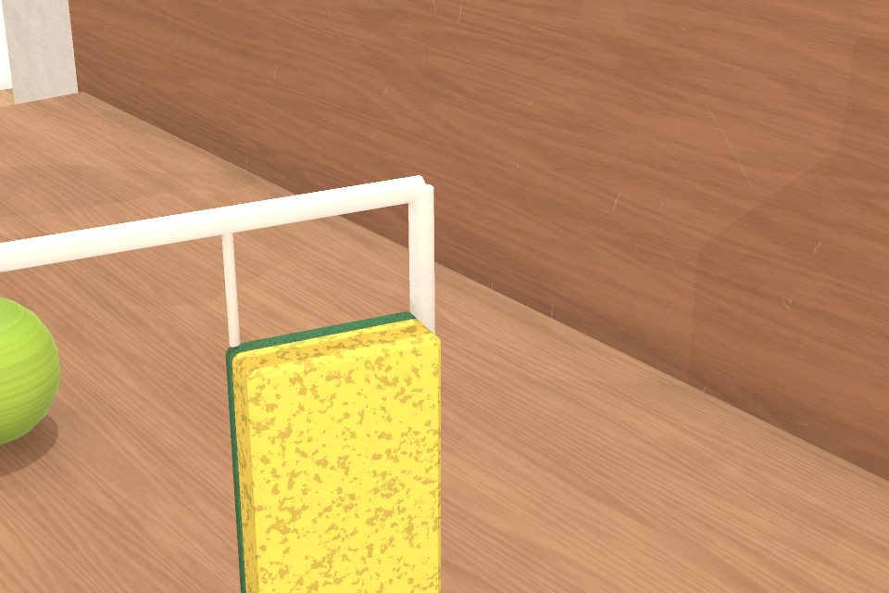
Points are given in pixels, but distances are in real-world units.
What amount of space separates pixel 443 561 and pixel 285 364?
0.665ft

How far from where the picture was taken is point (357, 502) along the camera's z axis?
0.510m

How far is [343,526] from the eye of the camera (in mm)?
511

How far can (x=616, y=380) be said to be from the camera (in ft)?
2.666

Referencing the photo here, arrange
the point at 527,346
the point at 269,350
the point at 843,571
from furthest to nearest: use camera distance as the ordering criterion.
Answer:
the point at 527,346 > the point at 843,571 > the point at 269,350

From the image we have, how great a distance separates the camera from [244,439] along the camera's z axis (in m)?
0.490

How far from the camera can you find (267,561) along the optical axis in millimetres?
502

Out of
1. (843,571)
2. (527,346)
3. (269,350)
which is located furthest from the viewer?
(527,346)

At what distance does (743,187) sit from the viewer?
0.739m

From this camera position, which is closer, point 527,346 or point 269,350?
point 269,350

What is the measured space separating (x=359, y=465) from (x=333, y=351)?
43mm

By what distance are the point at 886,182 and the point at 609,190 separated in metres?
0.186

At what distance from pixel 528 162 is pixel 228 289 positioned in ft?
1.346

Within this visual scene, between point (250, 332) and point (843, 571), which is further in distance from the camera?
point (250, 332)

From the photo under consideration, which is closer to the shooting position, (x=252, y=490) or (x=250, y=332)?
(x=252, y=490)

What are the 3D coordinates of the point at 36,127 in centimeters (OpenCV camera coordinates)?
(-35.0, -14.5, 125.4)

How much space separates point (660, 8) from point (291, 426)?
36.6 cm

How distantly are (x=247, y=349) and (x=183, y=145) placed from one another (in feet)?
2.441

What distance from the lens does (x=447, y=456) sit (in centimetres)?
73.6

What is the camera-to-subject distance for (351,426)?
497 mm

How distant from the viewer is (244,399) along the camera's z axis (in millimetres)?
482

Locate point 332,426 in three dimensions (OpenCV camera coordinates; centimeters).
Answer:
(-3.8, 4.4, 49.4)

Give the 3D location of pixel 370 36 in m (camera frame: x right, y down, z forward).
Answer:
(-0.049, -0.171, 0.965)
